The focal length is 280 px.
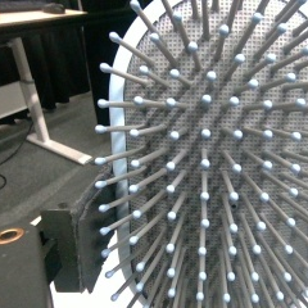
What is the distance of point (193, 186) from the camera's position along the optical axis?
0.089 meters

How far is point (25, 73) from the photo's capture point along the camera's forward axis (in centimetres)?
156.0

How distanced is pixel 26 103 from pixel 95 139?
0.423 metres

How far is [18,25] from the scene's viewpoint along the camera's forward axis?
3.076 feet

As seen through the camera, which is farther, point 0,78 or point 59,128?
point 59,128

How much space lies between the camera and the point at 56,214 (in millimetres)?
70

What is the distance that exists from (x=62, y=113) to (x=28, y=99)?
51.3 cm

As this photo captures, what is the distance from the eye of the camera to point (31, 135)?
73.75 inches

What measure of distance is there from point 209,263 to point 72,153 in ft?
5.422

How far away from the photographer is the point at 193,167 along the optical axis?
0.089 metres

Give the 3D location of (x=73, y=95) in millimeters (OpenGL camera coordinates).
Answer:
(-641, 477, -2401)

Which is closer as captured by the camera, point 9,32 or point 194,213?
point 194,213

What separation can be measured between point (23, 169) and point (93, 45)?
0.753 m

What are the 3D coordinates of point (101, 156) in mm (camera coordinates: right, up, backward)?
(-291, -11, -1675)

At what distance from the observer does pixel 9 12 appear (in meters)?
1.248

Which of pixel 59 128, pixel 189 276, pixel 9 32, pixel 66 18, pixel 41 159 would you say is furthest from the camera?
pixel 59 128

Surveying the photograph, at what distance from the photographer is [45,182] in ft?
4.952
